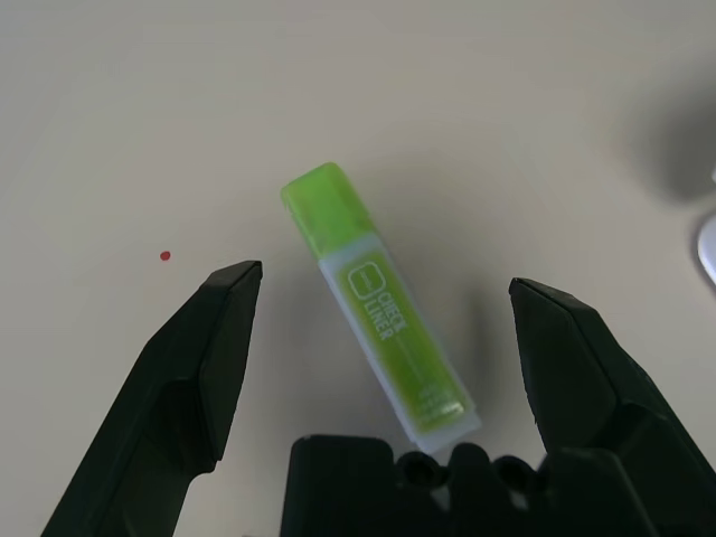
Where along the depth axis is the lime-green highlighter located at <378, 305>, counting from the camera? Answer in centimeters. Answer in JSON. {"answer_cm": 15.1}
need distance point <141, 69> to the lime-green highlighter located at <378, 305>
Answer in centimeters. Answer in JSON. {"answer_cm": 15.7}
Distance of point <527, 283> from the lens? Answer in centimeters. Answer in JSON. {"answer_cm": 11.6}
